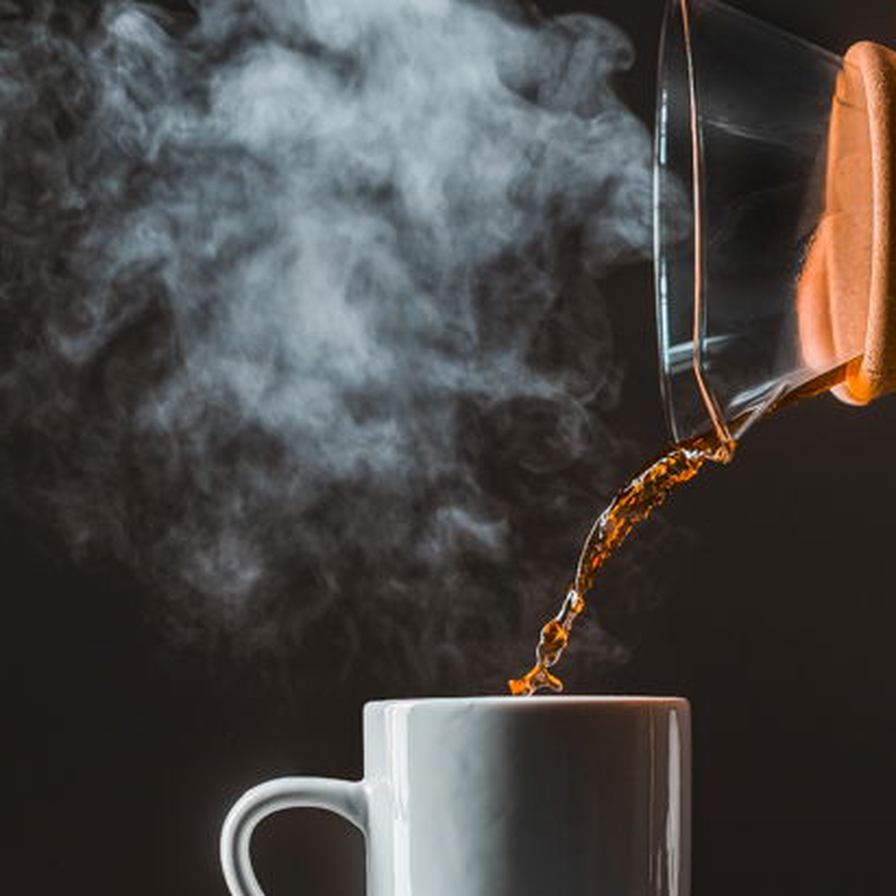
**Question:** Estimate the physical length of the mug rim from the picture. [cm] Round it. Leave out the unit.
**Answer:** 8

